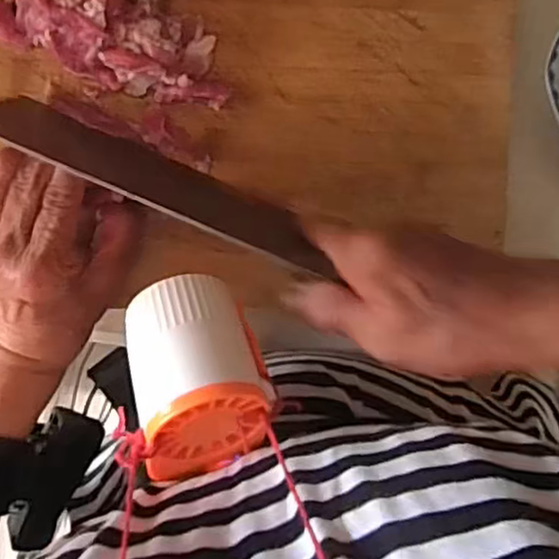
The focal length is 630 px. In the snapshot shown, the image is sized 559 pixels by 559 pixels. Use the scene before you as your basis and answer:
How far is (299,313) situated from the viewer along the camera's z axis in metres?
0.305

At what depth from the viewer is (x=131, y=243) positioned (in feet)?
1.182

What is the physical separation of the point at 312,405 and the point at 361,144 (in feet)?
0.516

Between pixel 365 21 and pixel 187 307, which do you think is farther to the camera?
pixel 365 21

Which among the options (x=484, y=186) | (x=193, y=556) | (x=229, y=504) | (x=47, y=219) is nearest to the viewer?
(x=193, y=556)

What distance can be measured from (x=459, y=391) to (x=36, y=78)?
1.011 ft

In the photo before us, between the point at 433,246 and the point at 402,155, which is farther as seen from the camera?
the point at 402,155

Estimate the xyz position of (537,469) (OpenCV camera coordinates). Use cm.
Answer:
(9.2, 6.5, 24.1)

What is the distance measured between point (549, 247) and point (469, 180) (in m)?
0.103

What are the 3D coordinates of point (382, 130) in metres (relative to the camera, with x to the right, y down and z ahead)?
(0.064, -0.094, 0.384)

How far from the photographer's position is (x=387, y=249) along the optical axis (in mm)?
282

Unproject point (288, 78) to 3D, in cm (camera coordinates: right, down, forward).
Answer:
(0.5, -12.4, 37.2)

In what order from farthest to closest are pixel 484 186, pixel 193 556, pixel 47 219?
pixel 484 186
pixel 47 219
pixel 193 556

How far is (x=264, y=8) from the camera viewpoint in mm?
360

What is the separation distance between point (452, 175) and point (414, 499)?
0.223 meters

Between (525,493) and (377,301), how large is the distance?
9.4 centimetres

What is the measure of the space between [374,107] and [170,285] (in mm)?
179

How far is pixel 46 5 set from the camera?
12.68 inches

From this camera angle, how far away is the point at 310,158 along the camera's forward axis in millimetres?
385

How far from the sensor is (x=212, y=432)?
0.294 meters

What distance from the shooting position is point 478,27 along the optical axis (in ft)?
1.224

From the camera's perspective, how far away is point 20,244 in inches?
12.40

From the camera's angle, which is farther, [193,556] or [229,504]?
[229,504]
